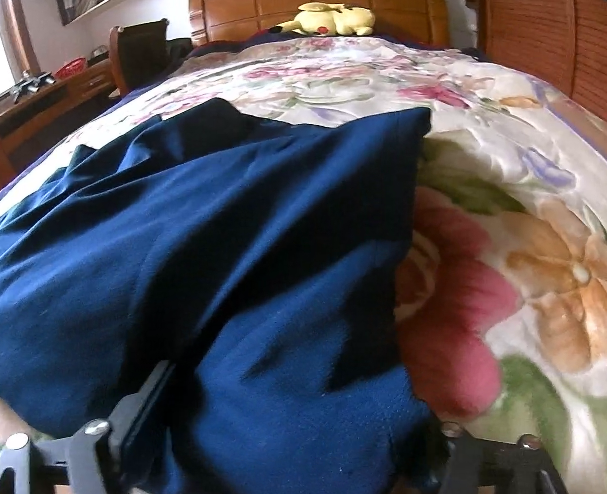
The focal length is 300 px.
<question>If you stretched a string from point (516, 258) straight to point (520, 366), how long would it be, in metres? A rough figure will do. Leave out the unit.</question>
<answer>0.07</answer>
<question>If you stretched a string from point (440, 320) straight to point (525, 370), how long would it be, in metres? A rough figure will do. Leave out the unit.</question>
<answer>0.05</answer>
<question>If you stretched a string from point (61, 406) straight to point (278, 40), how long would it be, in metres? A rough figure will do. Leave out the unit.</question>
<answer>1.58</answer>
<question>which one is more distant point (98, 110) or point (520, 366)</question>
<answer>point (98, 110)</answer>
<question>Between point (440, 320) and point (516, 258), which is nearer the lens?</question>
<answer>point (440, 320)</answer>
